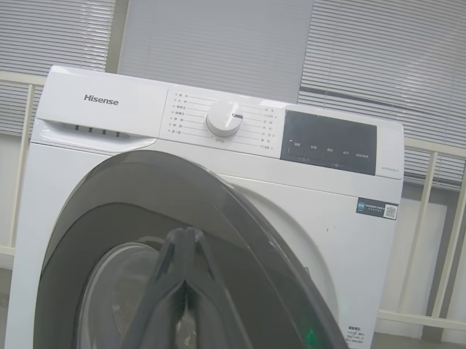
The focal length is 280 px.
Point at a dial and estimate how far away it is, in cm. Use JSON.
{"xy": [224, 117], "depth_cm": 38.0}
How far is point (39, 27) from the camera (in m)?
1.14
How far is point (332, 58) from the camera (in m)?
1.12
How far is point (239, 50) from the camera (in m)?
1.12
